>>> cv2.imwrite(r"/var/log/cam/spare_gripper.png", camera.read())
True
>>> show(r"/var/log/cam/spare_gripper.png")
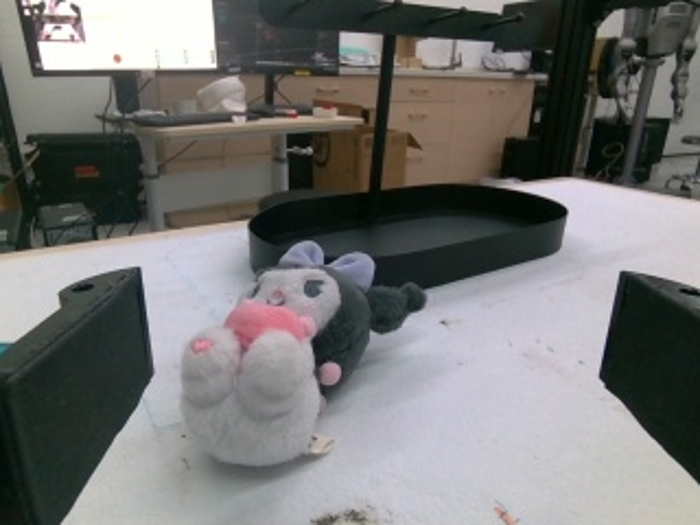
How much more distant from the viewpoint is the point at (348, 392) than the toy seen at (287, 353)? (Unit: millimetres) 64 mm
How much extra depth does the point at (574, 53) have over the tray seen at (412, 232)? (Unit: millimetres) 938 mm
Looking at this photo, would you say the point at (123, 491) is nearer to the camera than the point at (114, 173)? Yep
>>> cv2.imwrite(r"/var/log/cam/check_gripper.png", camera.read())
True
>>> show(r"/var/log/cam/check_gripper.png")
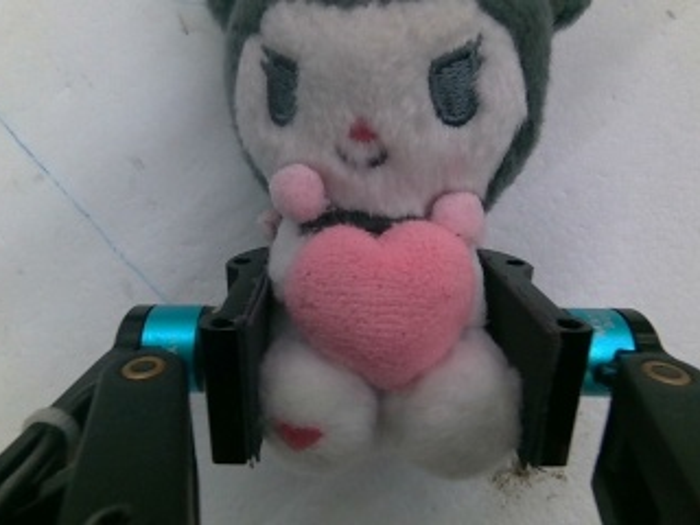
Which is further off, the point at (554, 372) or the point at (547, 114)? The point at (547, 114)
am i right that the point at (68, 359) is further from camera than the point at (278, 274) Yep
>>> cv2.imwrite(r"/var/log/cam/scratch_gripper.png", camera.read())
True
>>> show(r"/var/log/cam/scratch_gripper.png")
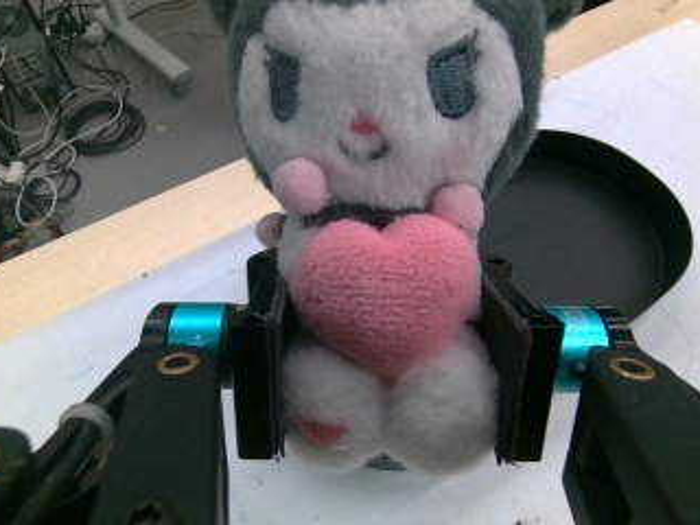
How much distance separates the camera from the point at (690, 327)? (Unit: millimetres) 306 mm
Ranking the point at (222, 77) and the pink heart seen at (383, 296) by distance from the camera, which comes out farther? The point at (222, 77)
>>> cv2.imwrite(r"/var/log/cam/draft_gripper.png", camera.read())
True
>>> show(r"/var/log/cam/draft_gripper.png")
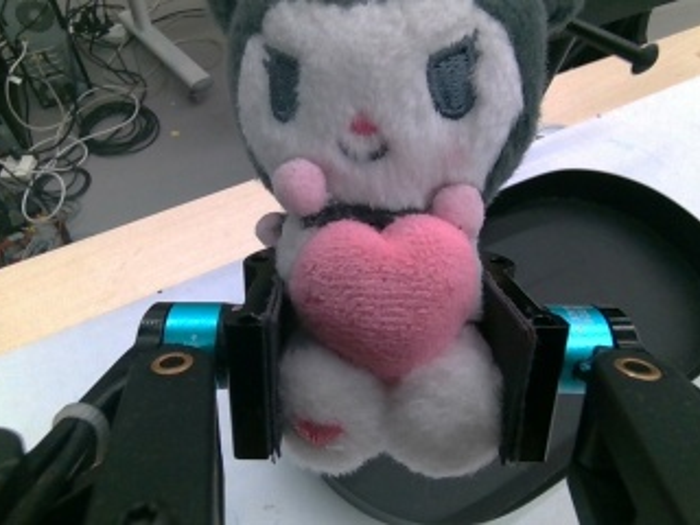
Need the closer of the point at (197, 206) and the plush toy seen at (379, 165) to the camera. The plush toy seen at (379, 165)
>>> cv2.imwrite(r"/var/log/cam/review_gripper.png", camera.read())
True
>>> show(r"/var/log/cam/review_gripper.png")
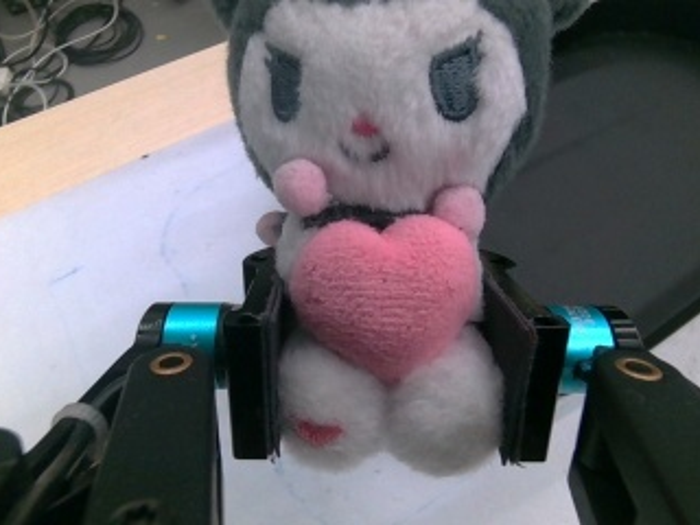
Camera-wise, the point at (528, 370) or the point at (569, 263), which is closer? The point at (528, 370)
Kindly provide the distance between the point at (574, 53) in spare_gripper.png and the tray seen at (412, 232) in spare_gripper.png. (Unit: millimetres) 1245 mm
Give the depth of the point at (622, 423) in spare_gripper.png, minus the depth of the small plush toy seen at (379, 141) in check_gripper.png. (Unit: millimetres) 132 mm
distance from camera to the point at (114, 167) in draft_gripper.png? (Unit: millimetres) 1245 mm
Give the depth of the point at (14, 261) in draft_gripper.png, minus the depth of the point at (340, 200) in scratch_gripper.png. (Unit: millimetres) 1001 mm
